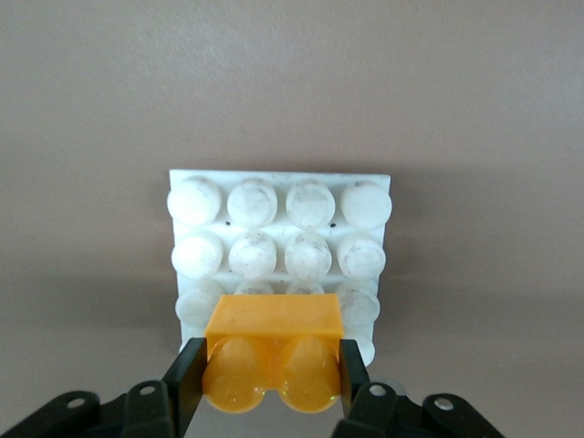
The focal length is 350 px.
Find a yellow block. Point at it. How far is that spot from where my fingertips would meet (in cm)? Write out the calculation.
Where the fingertips would meet: pixel (272, 356), depth ≈ 16.4 cm
Yellow block: pixel (268, 341), depth ≈ 15.4 cm
Ahead = object depth − fingertip depth = 15.4 − 16.4 = -1.0 cm
Right of the fingertips ≈ -0.1 cm
Down from the fingertips ≈ -1.0 cm
Straight-line distance = √(ahead² + right² + down²) = √((-1.0)² + (-0.1)² + (-1.0)²) = 1.4 cm
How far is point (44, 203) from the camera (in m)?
0.210
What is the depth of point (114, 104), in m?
0.196
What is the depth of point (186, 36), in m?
0.188
